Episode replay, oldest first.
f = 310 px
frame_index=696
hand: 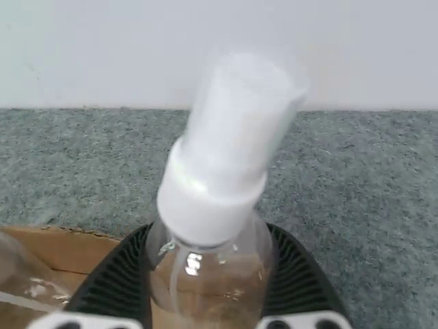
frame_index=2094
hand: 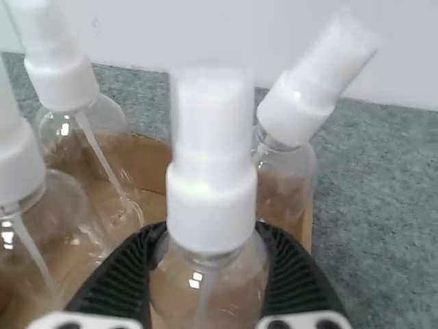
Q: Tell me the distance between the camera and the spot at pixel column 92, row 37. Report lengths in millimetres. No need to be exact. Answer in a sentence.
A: From the lens, the spot at pixel column 92, row 37 is about 314 mm away.
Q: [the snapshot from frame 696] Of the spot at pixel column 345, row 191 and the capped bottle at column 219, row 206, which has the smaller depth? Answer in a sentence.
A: Of the spot at pixel column 345, row 191 and the capped bottle at column 219, row 206, the lower depth value goes to the capped bottle at column 219, row 206.
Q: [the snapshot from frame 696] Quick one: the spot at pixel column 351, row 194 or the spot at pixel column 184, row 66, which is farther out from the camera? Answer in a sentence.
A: For the spot at pixel column 184, row 66 versus the spot at pixel column 351, row 194, the deeper object is the spot at pixel column 184, row 66.
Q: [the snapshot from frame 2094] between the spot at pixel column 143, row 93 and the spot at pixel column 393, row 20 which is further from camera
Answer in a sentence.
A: Of the two, the spot at pixel column 143, row 93 and the spot at pixel column 393, row 20, the farther is the spot at pixel column 143, row 93.
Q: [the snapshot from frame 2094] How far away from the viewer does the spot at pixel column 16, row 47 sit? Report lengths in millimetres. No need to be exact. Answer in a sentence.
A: Relative to the camera, the spot at pixel column 16, row 47 sits at a depth of 331 mm.
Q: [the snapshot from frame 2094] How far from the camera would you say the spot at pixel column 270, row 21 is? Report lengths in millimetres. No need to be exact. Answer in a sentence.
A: The spot at pixel column 270, row 21 lies at roughly 284 mm from the camera.
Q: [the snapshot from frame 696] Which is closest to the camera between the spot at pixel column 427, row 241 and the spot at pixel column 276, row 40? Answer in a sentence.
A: Comparing the spot at pixel column 427, row 241 with the spot at pixel column 276, row 40, the nearer to the camera is the spot at pixel column 427, row 241.
